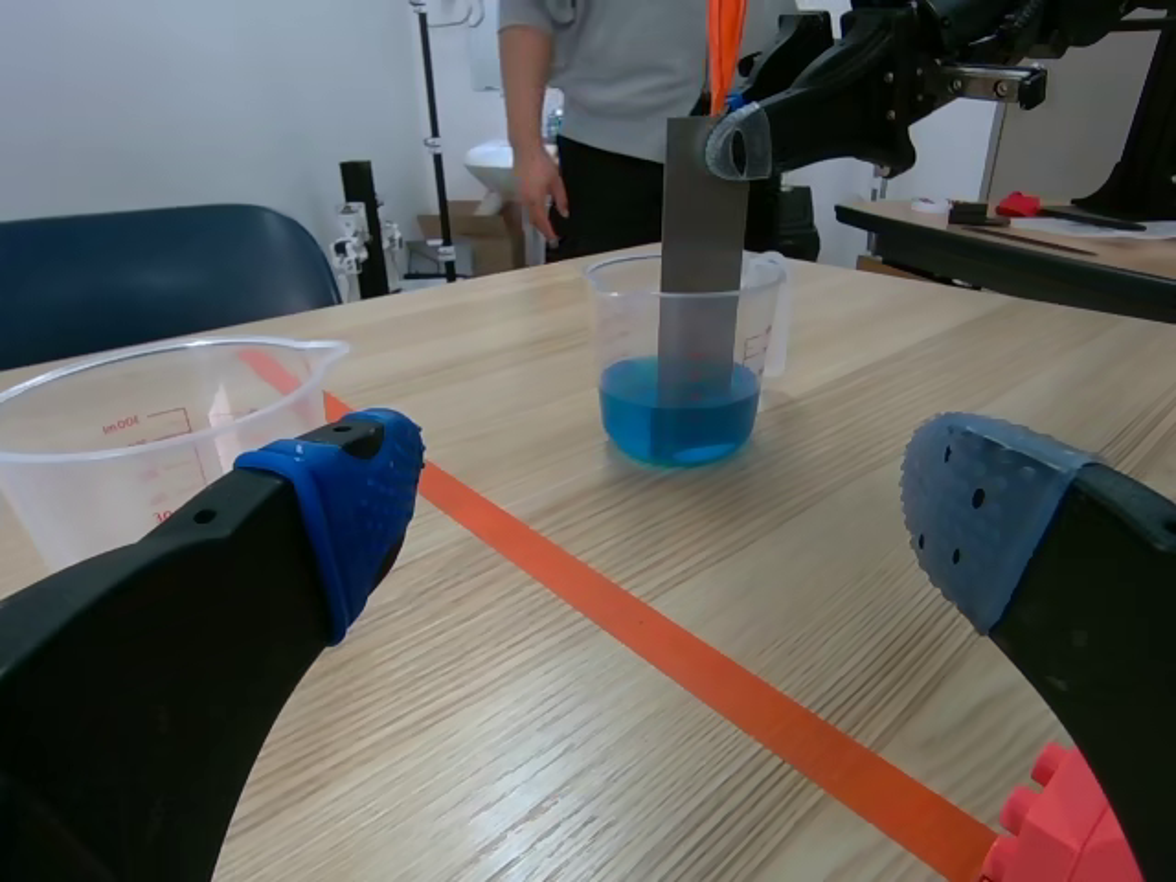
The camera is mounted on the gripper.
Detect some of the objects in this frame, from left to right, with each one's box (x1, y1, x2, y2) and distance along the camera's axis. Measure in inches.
1. clear plastic measuring cup: [0, 338, 349, 568]; 9.7 in
2. blue chair: [0, 206, 342, 369]; 24.4 in
3. cardboard box: [417, 200, 526, 276]; 100.4 in
4. white sink: [465, 140, 557, 200]; 90.8 in
5. clear plastic measuring cup: [586, 254, 790, 465]; 12.6 in
6. red object: [981, 744, 1143, 882]; 5.2 in
7. red object: [996, 191, 1042, 217]; 38.2 in

